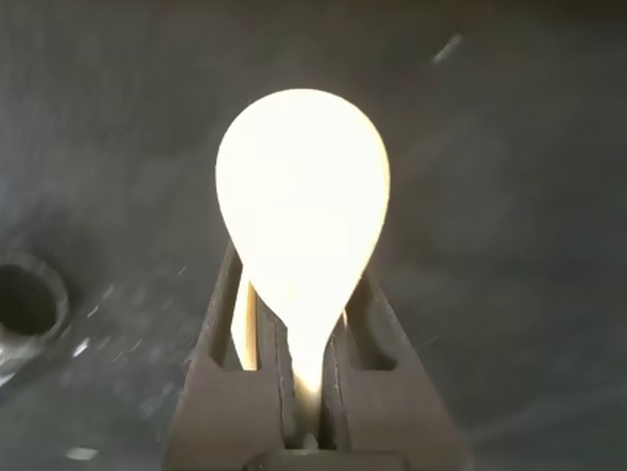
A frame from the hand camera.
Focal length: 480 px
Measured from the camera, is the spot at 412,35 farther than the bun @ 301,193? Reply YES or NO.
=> YES
